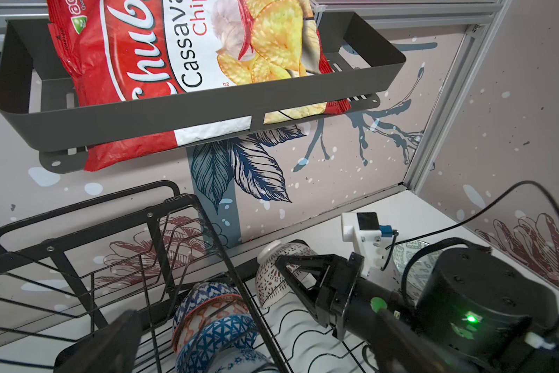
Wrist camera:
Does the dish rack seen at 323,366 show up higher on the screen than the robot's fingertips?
no
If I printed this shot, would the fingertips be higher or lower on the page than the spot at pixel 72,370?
higher
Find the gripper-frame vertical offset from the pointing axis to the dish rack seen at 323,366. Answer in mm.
down: 291 mm
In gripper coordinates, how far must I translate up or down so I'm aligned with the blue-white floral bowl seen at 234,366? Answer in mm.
down: 198 mm
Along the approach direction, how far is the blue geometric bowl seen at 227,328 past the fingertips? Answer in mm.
approx. 128 mm
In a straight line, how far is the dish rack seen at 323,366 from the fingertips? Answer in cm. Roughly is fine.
approx. 34 cm
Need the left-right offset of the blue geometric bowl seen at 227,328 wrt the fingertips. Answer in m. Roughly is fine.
left: 0.03 m
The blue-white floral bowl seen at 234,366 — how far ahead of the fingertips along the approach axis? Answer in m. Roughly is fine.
approx. 0.09 m
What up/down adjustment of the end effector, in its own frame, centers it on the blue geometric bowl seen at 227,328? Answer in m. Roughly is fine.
down: 0.20 m
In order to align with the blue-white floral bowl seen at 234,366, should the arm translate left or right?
left
